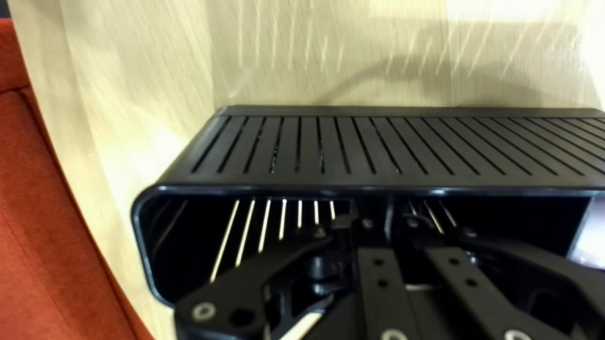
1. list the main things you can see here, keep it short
black slotted holder, wooden table, red-orange seat, black gripper
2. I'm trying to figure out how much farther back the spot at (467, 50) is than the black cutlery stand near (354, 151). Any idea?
I'd say 0.048 m.
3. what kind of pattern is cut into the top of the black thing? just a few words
rows of long parallel slots
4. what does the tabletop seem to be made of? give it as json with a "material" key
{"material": "wood"}
